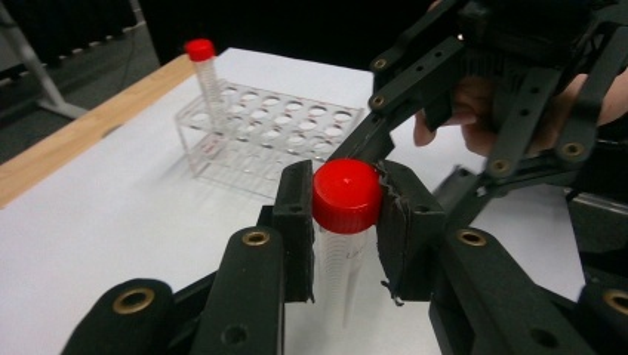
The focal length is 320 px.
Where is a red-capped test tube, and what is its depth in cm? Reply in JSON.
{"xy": [199, 48], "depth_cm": 26.4}
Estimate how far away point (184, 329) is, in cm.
6.2
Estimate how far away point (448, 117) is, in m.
0.193
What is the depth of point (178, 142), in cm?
37.6
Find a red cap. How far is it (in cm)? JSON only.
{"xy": [347, 191], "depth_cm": 8.3}
